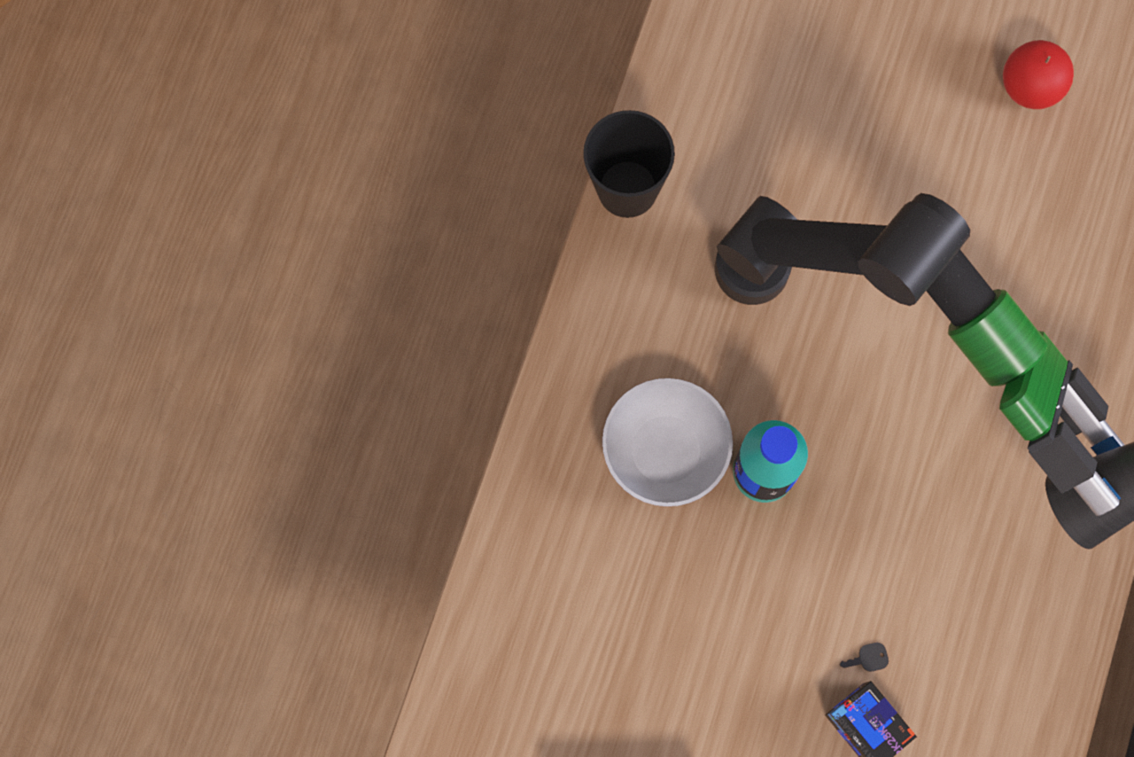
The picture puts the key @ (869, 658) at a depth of 1.5 m.
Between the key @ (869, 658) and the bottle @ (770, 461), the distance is 0.2 m.
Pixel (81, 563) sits 2.2 m from the camera.
